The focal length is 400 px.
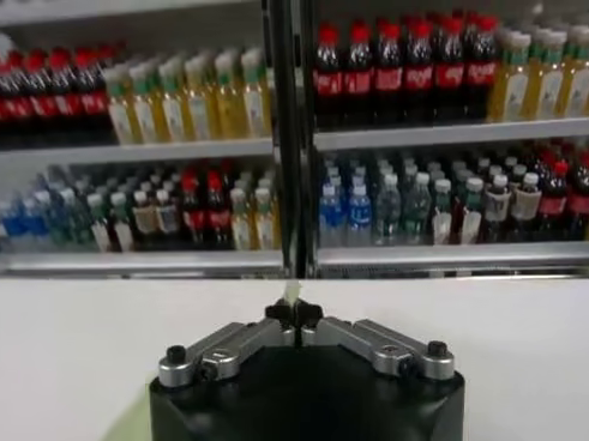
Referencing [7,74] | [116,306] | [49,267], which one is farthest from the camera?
[49,267]

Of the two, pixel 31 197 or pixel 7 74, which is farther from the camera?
pixel 31 197

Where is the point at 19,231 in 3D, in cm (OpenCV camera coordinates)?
(-84.7, 3.5, 119.3)

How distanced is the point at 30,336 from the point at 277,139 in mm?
698

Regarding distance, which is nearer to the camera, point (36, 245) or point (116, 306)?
point (116, 306)

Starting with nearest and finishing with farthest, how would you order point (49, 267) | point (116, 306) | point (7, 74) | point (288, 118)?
1. point (116, 306)
2. point (288, 118)
3. point (7, 74)
4. point (49, 267)

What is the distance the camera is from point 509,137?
964 millimetres

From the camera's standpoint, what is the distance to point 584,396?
0.768 feet

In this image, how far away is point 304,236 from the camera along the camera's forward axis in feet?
3.607

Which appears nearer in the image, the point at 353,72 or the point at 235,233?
the point at 353,72

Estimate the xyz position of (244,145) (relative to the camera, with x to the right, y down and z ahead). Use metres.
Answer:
(-0.130, -0.191, 1.016)

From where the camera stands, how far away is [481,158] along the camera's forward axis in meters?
1.163

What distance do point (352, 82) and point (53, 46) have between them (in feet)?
3.251

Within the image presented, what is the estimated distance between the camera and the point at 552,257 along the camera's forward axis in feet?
3.382

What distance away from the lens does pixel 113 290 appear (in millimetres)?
353

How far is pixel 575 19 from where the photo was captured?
107.5 cm

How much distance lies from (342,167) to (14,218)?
3.325 feet

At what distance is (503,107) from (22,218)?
1.371 meters

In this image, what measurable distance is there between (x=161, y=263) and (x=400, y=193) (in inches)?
27.62

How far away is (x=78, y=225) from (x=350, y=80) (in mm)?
892

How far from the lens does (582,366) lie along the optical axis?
0.829 feet

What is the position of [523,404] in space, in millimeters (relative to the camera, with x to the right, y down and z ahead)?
(133, 107, 231)

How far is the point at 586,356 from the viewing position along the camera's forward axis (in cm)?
25.9
